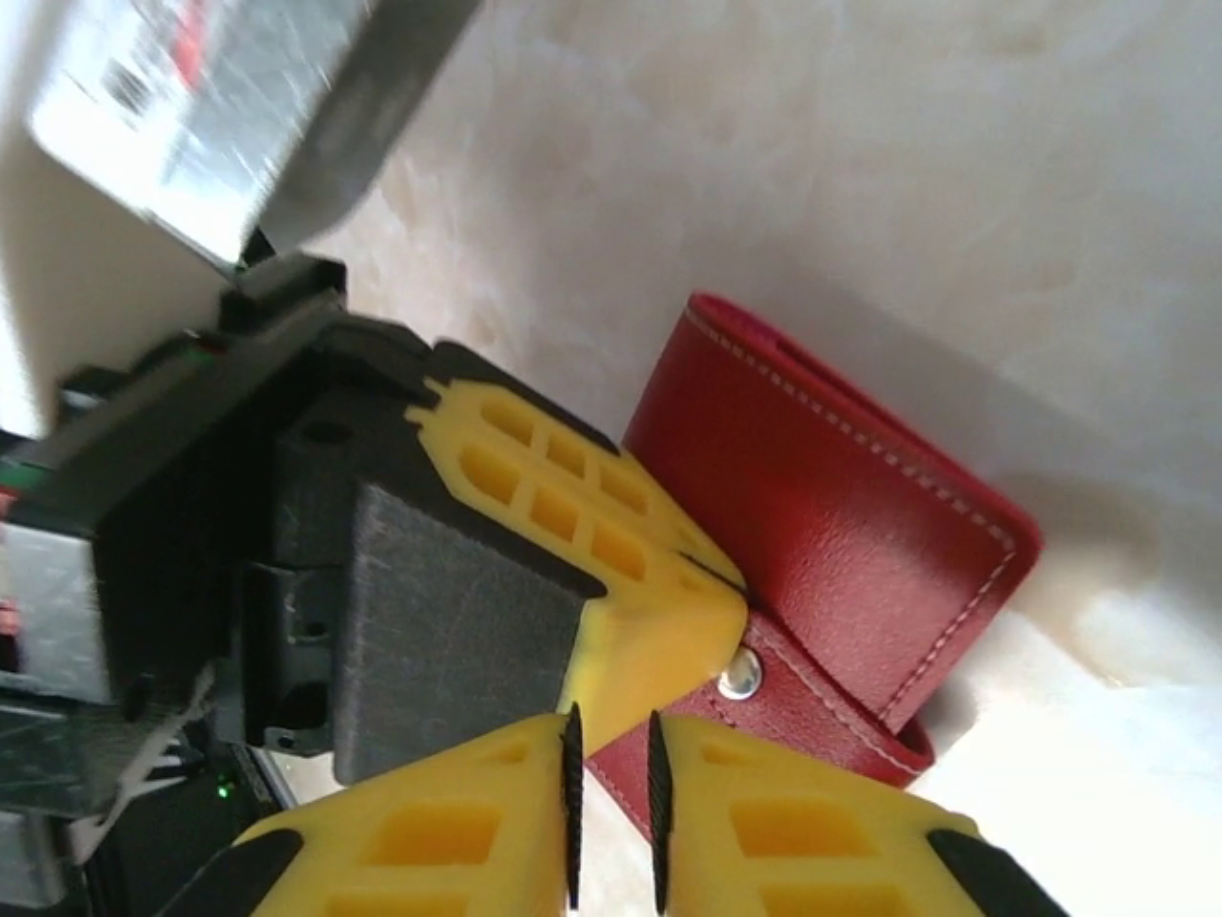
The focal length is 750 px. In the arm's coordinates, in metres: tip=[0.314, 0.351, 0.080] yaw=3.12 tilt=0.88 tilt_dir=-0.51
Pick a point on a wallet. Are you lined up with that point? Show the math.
Wallet: pixel (875, 553)
Spot straight below the gripper: (822, 660)
Gap right in the picture ≈ 0.008 m
Gap up in the picture ≈ 0.019 m
Picture right, in the arm's axes = (cos(yaw), sin(yaw)) = (cos(3.12), sin(3.12)) = (-1.000, 0.022)
Picture up, in the arm's axes = (-sin(yaw), cos(yaw)) = (-0.022, -1.000)
Move = gap right × picture right + gap up × picture up = 0.008 × (-1.000, 0.022) + 0.019 × (-0.022, -1.000) = (-0.008, -0.019) m
Goal = tip + move = (0.314, 0.351) + (-0.008, -0.019) = (0.306, 0.332) m
Length of the move = √((-0.008)² + (-0.019)²) = 0.021 m
Lined up (within 0.02 m)? 0.021 ≥ 0.02, so no
